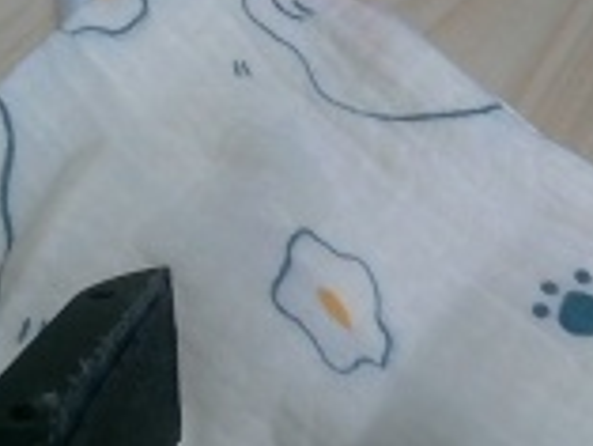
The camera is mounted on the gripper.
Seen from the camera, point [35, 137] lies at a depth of 6 in.
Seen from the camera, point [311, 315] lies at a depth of 6 in.
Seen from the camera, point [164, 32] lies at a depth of 7 in.
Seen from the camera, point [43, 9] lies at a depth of 8 in.
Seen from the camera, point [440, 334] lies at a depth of 6 in.
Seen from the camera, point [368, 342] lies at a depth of 6 in.
